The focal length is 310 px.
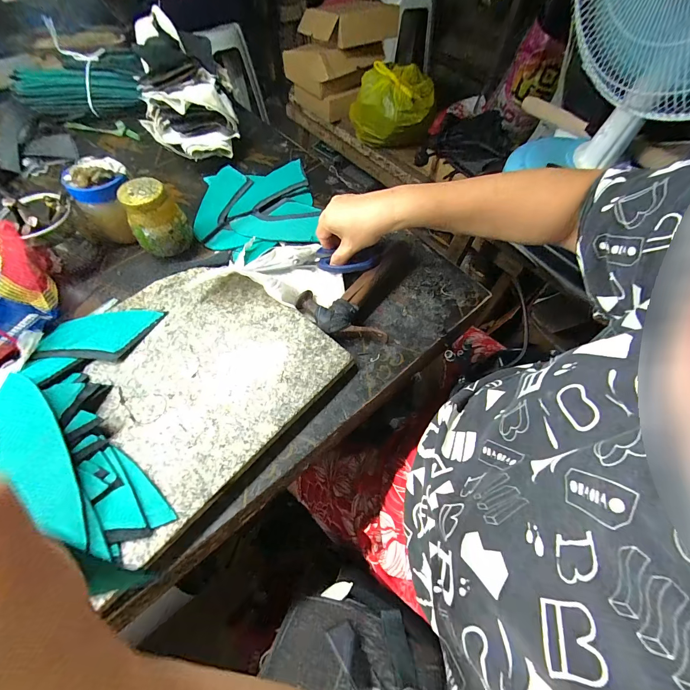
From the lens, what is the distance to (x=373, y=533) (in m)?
0.423

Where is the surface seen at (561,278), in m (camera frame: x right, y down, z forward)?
(0.431, -0.132, 0.616)

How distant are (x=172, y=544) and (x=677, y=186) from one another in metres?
0.508

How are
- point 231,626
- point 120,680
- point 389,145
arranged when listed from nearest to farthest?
point 120,680 < point 231,626 < point 389,145

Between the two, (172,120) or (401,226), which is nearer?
(401,226)

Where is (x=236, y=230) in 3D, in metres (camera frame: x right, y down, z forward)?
(-0.168, -0.178, 0.485)

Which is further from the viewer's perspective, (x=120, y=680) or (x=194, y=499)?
(x=194, y=499)

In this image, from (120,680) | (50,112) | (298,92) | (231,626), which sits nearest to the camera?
(120,680)

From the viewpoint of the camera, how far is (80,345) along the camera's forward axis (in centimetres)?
36.7

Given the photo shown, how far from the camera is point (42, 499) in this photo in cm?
26.4

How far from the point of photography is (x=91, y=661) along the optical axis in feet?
0.450

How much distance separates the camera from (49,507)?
10.33 inches

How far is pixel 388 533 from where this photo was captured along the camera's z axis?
0.420 metres

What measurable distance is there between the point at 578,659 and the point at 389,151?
3.963 feet

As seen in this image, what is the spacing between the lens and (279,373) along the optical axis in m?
0.358

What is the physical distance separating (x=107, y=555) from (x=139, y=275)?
0.348m

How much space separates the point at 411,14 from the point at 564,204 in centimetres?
210.7

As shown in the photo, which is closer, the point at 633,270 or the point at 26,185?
the point at 633,270

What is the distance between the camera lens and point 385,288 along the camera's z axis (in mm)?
427

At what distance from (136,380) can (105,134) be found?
58.8cm

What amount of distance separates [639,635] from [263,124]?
2.634 ft

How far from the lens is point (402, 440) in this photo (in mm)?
491

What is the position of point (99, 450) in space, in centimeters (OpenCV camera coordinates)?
(-23.7, 10.2, 30.5)
